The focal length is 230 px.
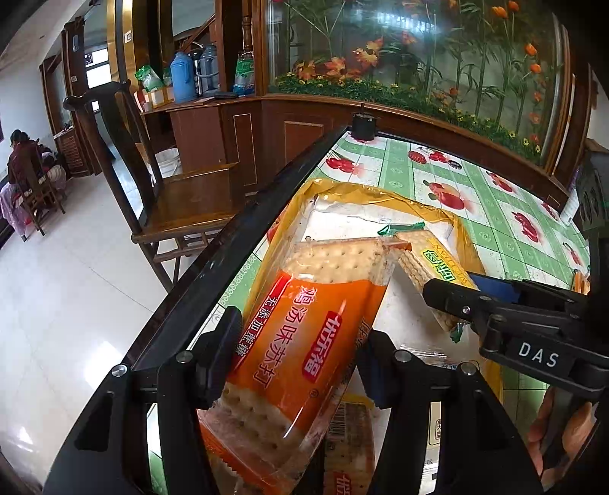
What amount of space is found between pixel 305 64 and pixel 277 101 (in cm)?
26.7

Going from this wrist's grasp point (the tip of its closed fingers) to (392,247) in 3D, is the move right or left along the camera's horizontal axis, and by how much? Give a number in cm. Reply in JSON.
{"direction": "right", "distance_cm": 4.1}

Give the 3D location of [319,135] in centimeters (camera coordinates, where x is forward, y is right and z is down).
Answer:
(116.4, 14.5, -62.0)

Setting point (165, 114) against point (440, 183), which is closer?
point (440, 183)

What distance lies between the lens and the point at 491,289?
0.408 feet

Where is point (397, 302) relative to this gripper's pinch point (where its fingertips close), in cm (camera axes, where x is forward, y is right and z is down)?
(5.6, 9.1, 1.1)

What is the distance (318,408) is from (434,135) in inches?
50.41

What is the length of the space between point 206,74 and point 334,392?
159.3 cm

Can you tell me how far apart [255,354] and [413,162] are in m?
0.468

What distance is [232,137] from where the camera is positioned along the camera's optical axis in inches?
47.70

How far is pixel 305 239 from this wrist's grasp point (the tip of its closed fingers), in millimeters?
118

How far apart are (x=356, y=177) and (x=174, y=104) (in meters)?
1.472

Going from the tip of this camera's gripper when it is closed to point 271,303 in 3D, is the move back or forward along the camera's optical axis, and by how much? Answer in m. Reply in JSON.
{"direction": "back", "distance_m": 0.028}

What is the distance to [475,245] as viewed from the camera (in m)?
0.239

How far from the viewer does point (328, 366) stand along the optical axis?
0.078 metres

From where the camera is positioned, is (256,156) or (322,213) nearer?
(322,213)

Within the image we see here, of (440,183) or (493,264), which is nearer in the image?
(493,264)

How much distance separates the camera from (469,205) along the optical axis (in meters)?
0.305

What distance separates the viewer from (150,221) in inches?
27.65

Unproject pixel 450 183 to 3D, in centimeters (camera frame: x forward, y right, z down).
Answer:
(35.7, 29.9, -12.5)

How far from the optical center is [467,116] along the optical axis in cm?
81.0

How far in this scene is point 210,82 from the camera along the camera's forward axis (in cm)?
111.0

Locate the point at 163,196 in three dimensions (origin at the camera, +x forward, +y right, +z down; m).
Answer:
(0.817, -0.515, -0.211)

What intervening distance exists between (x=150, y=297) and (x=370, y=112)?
4.800 feet

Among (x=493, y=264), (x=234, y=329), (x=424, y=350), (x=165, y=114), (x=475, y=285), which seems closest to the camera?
(x=234, y=329)

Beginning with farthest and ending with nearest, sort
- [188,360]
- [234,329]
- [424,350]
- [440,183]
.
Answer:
1. [440,183]
2. [424,350]
3. [234,329]
4. [188,360]

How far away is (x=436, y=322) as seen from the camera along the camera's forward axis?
0.168 metres
